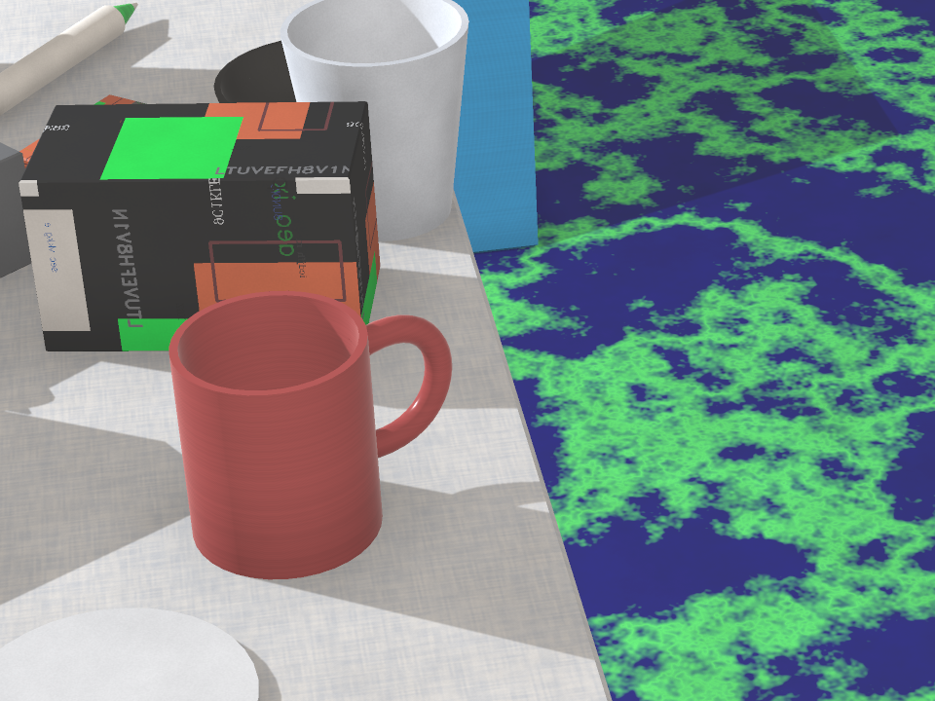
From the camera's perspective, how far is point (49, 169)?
952 mm

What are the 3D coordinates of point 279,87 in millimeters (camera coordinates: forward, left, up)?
(1161, 88, 123)

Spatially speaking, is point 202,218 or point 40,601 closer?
point 40,601

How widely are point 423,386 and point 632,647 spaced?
1099 millimetres

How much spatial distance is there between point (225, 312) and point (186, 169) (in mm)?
102

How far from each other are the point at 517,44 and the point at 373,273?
1.403 metres

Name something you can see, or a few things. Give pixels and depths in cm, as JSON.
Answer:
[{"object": "cup", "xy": [391, 92], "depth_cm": 100.2}, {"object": "box", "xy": [195, 214], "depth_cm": 94.7}]

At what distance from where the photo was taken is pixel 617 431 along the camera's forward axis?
221.4 centimetres

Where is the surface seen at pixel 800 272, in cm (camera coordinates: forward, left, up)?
(243.8, -32.7, 7.7)

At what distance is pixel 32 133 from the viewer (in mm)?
1152

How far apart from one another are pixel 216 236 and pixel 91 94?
10.24 inches

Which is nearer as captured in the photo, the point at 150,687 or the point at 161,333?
the point at 150,687

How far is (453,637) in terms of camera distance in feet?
2.688

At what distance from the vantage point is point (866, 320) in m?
2.354

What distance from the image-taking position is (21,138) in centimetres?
114.9

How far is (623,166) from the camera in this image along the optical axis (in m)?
2.643

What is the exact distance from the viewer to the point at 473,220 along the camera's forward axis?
2476 millimetres

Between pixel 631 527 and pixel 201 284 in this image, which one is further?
pixel 631 527
